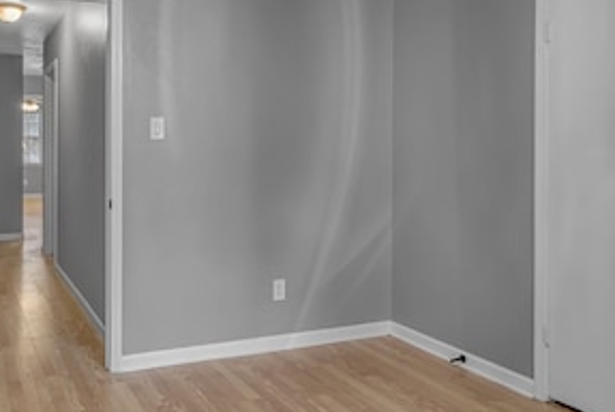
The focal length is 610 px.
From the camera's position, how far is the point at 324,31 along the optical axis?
148 inches

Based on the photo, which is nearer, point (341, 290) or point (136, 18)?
point (136, 18)

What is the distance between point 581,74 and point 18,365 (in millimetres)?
3216

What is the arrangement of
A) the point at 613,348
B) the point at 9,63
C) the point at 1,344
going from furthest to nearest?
the point at 9,63 → the point at 1,344 → the point at 613,348

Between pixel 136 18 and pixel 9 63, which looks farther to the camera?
pixel 9 63

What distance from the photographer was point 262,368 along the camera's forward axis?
3490 millimetres

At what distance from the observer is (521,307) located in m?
3.38

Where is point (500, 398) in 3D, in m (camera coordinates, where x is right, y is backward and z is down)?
(0.90, -3.30, 0.91)

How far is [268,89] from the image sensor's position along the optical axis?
3607 mm

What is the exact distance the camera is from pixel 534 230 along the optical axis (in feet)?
10.7

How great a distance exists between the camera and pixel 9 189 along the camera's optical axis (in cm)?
721

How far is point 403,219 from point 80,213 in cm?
240

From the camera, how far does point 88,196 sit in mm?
4207

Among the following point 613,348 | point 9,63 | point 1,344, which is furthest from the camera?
point 9,63

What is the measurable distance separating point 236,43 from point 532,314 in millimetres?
2093

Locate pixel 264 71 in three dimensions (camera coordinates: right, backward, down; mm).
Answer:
(-266, -3579, -801)

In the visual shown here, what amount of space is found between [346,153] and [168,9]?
4.66 feet

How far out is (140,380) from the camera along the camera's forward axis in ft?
10.5

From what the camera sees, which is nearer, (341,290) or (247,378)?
(247,378)

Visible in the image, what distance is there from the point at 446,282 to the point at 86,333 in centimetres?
225

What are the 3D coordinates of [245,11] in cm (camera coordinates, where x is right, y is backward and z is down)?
(-37, -348, -114)

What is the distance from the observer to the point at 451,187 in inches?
147

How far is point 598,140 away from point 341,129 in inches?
56.1
